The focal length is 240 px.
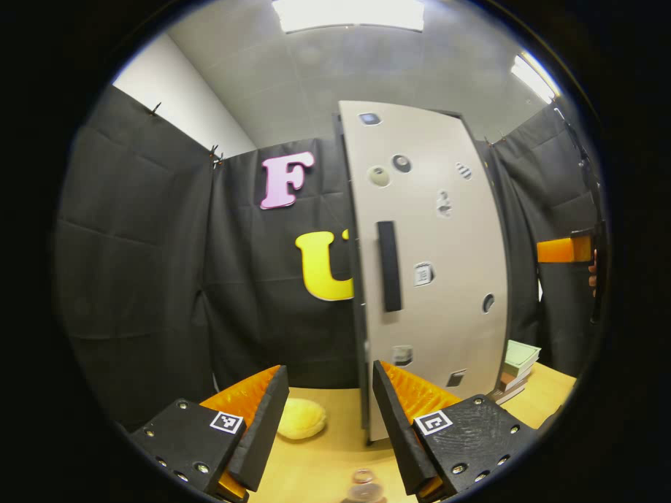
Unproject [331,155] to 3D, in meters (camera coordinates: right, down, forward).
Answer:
(-0.021, -0.587, 1.160)

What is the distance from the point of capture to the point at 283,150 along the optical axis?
3.983 ft

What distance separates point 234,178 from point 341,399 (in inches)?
54.82

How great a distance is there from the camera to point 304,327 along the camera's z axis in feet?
3.038

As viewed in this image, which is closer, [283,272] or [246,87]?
[283,272]

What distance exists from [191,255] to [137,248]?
334mm

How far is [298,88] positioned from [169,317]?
2.832 metres

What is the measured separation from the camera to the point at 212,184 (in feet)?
4.158

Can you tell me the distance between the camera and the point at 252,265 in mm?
1035

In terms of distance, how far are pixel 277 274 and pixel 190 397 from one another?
83.8 cm

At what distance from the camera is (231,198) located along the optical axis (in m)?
1.185

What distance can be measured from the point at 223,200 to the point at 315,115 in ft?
7.265

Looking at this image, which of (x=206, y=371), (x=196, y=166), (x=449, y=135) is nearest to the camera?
(x=449, y=135)

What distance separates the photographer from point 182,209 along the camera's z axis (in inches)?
40.38

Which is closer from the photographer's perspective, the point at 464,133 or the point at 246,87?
the point at 464,133

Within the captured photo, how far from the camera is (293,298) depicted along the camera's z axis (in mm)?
963

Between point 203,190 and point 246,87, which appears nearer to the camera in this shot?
point 203,190

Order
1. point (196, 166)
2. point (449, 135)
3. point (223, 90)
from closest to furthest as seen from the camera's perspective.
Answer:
1. point (449, 135)
2. point (196, 166)
3. point (223, 90)

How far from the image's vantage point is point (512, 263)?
3.139 ft

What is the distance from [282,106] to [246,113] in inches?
20.72

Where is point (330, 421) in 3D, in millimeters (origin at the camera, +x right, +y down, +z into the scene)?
(-12, 628, 562)

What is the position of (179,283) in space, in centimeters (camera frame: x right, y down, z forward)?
(-74.8, 17.4, 92.2)

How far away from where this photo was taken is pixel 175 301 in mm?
871
